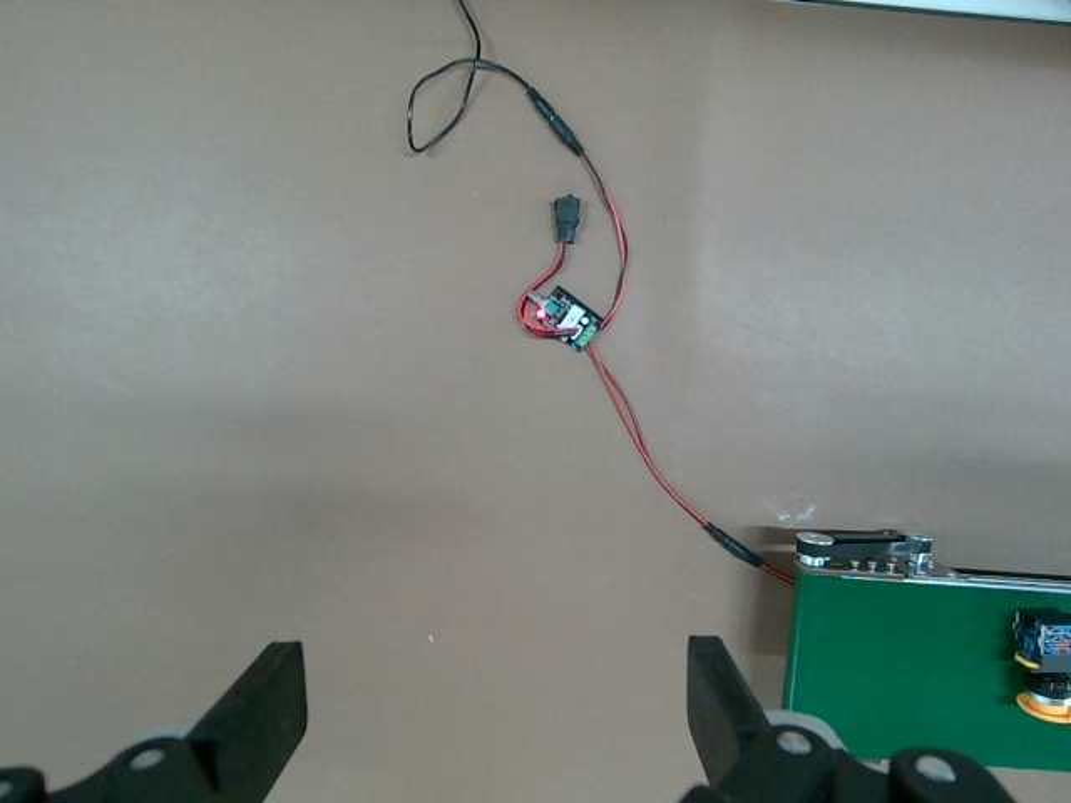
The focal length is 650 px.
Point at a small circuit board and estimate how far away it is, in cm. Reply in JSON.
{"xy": [566, 313], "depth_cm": 54.4}
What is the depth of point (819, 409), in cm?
56.2
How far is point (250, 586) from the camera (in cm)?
57.6
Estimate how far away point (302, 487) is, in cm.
56.8
